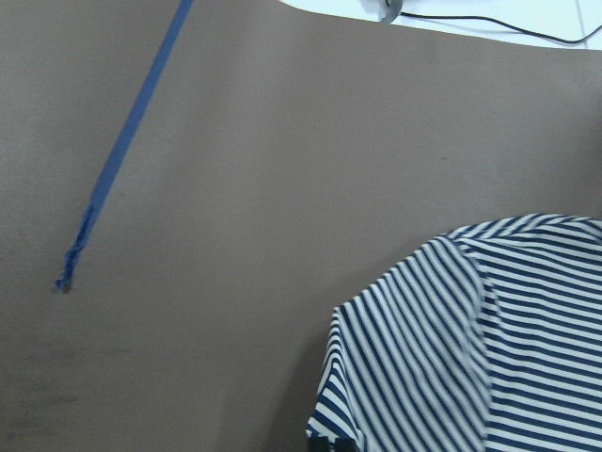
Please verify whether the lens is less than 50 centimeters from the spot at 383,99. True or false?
True

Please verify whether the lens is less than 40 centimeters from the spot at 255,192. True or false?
True

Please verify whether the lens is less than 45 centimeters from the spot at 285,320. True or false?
True

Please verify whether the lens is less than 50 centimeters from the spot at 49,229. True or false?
True

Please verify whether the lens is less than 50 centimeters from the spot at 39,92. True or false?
True

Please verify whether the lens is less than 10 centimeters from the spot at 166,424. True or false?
False

